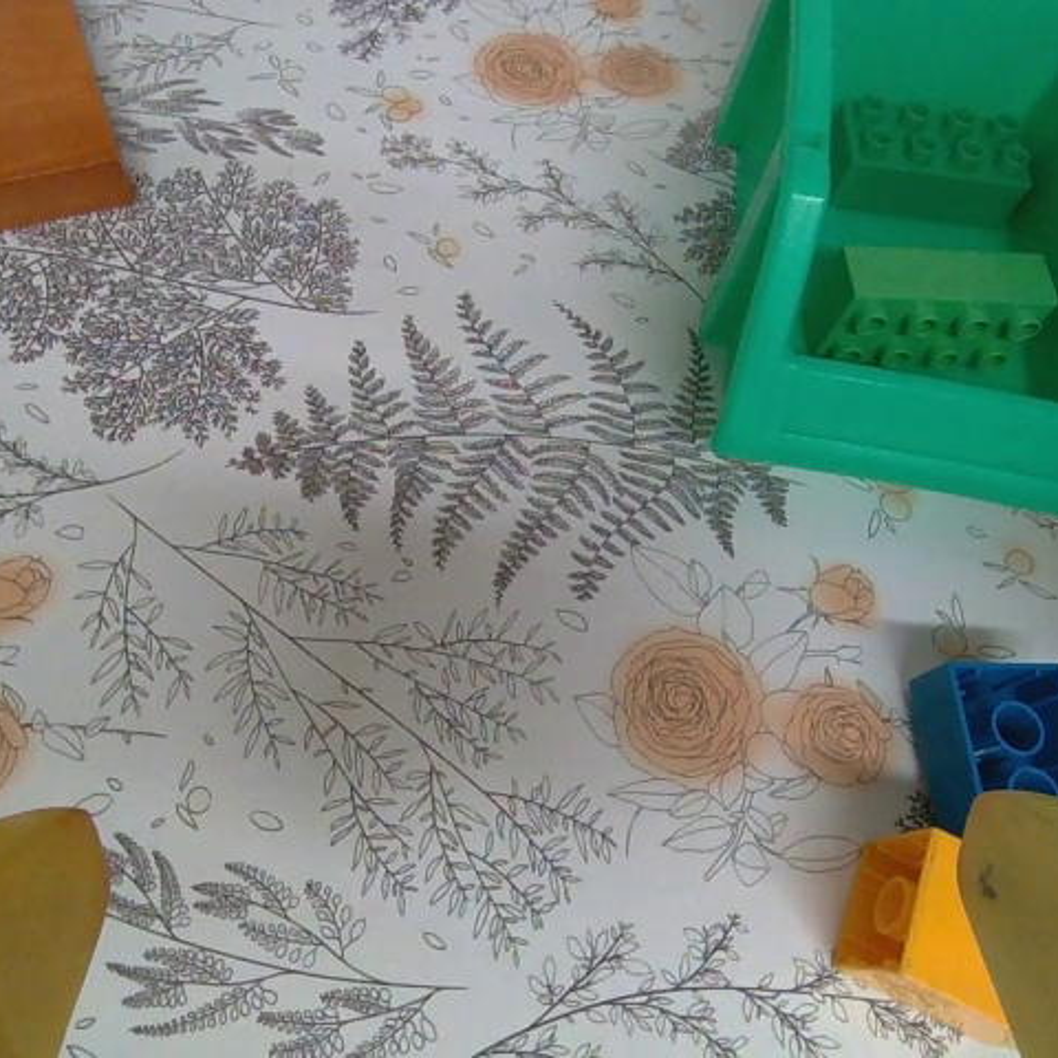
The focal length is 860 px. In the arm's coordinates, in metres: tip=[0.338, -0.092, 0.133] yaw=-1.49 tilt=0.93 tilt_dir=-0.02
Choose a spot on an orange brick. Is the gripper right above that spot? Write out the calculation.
Orange brick: pixel (915, 915)
Going straight down, the gripper lands at: (458, 910)
Error right in the image ≈ 0.093 m
Error up in the image ≈ -0.003 m
Image right, in the arm's axes = (cos(yaw), sin(yaw)) = (cos(-1.49), sin(-1.49)) = (0.081, -0.997)
Image up, in the arm's axes = (-sin(yaw), cos(yaw)) = (0.997, 0.081)
Move = error right × image right + error up × image up = 0.093 × (0.081, -0.997) + (-0.003) × (0.997, 0.081) = (0.005, -0.093) m
New position = tip + move = (0.338, -0.092) + (0.005, -0.093) = (0.343, -0.185) m
Distance to move = √(0.005² + (-0.093)²) = 0.093 m
Lined up (within 0.02 m)? 0.093 ≥ 0.02, so no
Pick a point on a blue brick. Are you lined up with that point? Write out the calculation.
Blue brick: pixel (1006, 739)
Going straight down, the gripper lands at: (458, 910)
Error right in the image ≈ 0.136 m
Error up in the image ≈ 0.038 m
Image right, in the arm's axes = (cos(yaw), sin(yaw)) = (cos(-1.49), sin(-1.49)) = (0.081, -0.997)
Image up, in the arm's axes = (-sin(yaw), cos(yaw)) = (0.997, 0.081)
Move = error right × image right + error up × image up = 0.136 × (0.081, -0.997) + 0.038 × (0.997, 0.081) = (0.049, -0.133) m
New position = tip + move = (0.338, -0.092) + (0.049, -0.133) = (0.387, -0.225) m
Distance to move = √(0.049² + (-0.133)²) = 0.142 m
Lined up (within 0.02 m)? 0.142 ≥ 0.02, so no
